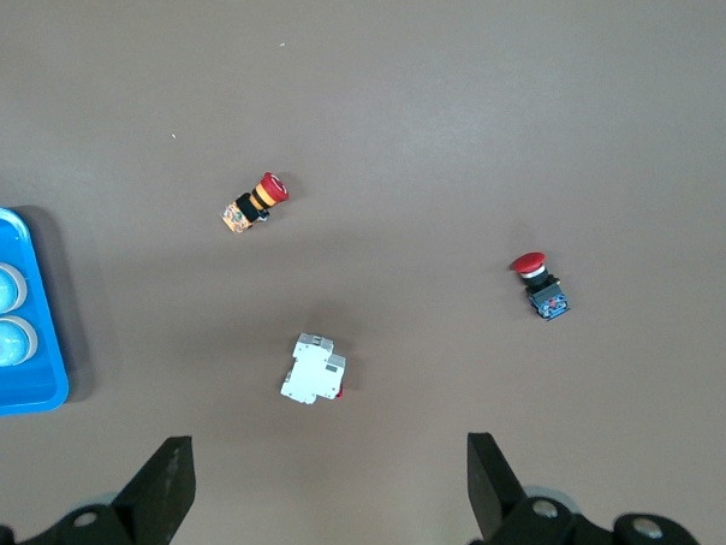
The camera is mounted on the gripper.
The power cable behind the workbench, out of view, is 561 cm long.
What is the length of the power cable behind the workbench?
The power cable is 561 cm long.

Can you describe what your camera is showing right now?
Two red-topped push-button switches and a white circuit breaker lie on a plain grey surface, with part of a blue tray at the left and two dark gripper fingers at the bottom.

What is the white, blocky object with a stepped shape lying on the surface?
A circuit breaker.

i need the depth for the white breaker at (314, 369)
Answer in centimeters.
57.0cm.

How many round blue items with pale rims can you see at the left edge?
I can see two of them.

